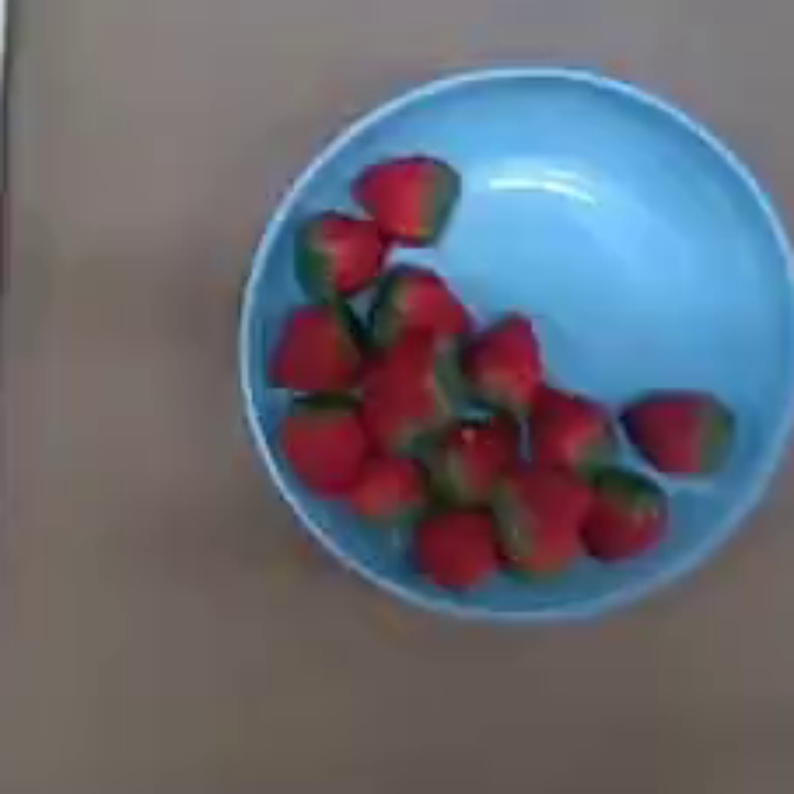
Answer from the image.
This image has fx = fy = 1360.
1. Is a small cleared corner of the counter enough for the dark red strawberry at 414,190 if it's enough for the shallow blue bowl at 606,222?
Yes.
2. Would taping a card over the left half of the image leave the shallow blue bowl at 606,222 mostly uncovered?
Yes.
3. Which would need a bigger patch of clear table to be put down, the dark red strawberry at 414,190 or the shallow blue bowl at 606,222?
The shallow blue bowl.
